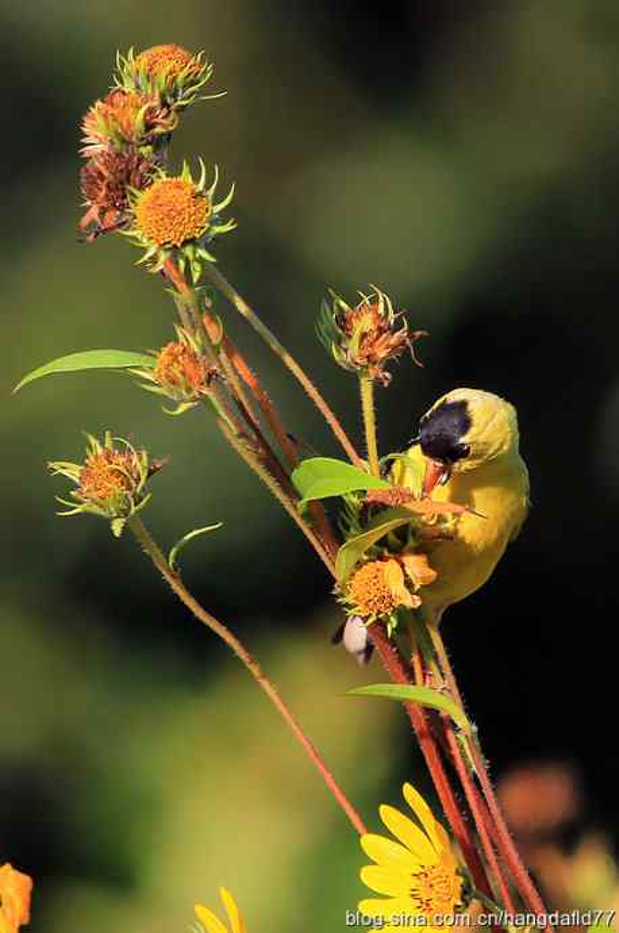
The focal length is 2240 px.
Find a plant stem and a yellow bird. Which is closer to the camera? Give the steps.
Plant stem: pixel (246, 661), depth ≈ 63.9 cm
Yellow bird: pixel (471, 480), depth ≈ 88.7 cm
Depths: 63.9 < 88.7
Closer: plant stem
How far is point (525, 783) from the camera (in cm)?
76.2
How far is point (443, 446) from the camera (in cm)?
82.5
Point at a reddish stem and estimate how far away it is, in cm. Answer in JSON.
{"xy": [491, 795], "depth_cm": 60.9}
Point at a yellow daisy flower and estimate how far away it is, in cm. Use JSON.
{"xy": [410, 871], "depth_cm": 63.7}
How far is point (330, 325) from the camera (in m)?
0.662
